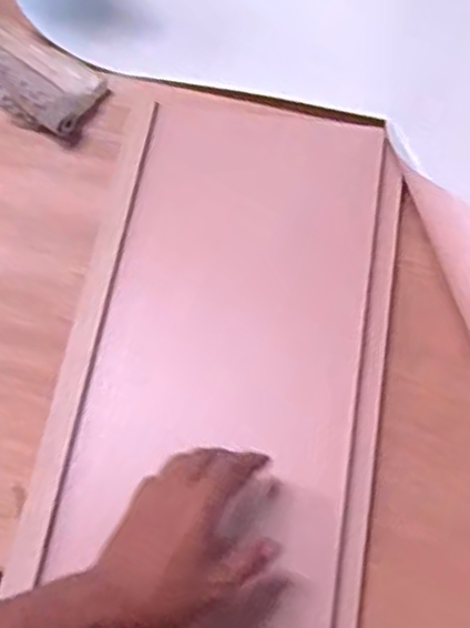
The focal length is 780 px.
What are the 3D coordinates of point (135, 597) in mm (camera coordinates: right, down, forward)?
(-62, 178, 502)

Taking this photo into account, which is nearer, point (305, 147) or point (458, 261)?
point (458, 261)

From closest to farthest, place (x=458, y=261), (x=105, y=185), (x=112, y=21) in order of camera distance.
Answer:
(x=458, y=261), (x=105, y=185), (x=112, y=21)

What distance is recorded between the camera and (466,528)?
2.154 ft

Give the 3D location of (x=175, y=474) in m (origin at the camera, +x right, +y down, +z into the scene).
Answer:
(-0.043, 0.115, 0.571)

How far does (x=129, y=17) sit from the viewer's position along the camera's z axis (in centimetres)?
89.3

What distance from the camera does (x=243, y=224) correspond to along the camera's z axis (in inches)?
29.09

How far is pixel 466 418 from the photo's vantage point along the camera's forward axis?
2.174 feet

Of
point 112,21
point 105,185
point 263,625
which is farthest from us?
point 112,21

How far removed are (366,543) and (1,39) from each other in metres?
0.62

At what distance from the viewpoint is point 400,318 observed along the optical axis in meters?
0.71

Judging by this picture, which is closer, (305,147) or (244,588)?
(244,588)

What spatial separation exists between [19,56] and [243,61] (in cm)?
27.9

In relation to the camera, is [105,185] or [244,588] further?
[105,185]

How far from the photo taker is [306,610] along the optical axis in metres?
0.58

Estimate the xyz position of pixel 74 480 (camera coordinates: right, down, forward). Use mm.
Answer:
(-127, 132, 629)

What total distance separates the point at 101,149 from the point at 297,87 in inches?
11.27

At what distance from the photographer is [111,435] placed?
0.65 metres

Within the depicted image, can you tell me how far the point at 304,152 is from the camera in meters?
0.77

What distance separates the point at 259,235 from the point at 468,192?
0.951 ft

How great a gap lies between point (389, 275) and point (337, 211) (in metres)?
0.08

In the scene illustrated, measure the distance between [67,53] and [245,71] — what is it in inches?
8.68

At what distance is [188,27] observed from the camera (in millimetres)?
945
